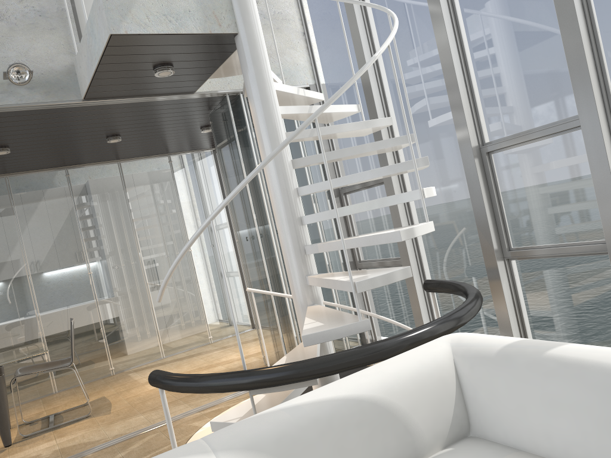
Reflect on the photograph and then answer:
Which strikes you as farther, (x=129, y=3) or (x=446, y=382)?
(x=129, y=3)

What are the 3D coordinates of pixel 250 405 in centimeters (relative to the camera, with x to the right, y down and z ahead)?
(-31, 101, 303)

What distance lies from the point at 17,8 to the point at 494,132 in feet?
12.1

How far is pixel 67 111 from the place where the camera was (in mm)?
4432

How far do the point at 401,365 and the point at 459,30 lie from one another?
8.71 ft

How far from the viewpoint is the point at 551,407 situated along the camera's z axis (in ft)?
5.98

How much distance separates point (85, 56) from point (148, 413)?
303cm

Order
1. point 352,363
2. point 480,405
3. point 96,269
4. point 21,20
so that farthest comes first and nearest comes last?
1. point 96,269
2. point 21,20
3. point 352,363
4. point 480,405

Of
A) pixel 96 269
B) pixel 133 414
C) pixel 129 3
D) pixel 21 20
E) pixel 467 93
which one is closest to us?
pixel 129 3

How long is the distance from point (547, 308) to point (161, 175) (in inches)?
208

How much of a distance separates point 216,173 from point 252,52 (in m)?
4.27

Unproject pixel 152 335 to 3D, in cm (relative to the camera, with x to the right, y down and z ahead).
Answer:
(-203, 141, 701)

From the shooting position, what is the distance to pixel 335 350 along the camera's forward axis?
17.0 ft

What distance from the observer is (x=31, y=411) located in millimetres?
5732

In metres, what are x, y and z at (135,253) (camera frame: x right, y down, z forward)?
(-2.25, 0.33, 7.02)

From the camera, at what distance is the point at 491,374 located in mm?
2052

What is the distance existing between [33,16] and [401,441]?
4074 mm

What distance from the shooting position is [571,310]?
11.3 ft

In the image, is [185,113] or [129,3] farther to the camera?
[185,113]

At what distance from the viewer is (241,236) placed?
5.34 metres

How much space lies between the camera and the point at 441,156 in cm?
415

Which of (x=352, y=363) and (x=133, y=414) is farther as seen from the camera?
(x=133, y=414)

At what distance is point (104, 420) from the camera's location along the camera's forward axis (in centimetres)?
479
